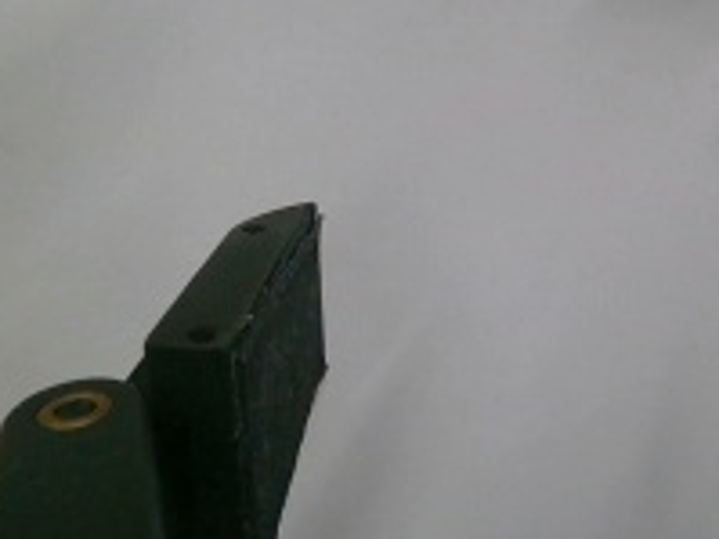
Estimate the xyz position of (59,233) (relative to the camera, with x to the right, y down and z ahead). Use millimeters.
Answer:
(-63, -8, 174)

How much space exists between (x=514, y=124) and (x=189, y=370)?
149mm

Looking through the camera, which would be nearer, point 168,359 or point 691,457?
point 168,359

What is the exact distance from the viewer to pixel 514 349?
7.01 inches

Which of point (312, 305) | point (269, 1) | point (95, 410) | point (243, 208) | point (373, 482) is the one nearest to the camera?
point (95, 410)

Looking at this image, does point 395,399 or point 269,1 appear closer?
point 395,399

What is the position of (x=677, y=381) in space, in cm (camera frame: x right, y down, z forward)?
(7.6, 2.7, 18.1)

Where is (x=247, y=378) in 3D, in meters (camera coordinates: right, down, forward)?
(-0.010, 0.010, 0.076)

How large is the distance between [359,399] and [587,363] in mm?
54

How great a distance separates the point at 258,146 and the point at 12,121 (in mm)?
54

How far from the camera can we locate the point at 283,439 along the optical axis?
8.7 cm

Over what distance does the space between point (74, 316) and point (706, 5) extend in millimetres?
202

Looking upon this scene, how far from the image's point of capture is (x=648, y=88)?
0.710 ft

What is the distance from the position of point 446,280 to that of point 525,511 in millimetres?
54

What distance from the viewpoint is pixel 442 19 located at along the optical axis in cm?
21.5

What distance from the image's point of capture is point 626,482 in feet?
0.554

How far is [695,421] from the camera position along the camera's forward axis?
17.7 cm

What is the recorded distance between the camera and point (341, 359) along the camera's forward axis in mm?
171

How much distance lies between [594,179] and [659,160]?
0.022 metres

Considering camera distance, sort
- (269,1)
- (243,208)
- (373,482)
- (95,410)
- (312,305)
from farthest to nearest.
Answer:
(269,1) > (243,208) > (373,482) > (312,305) > (95,410)

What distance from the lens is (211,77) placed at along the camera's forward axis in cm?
19.6

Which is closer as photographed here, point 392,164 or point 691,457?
point 691,457

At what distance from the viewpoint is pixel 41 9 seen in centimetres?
19.7
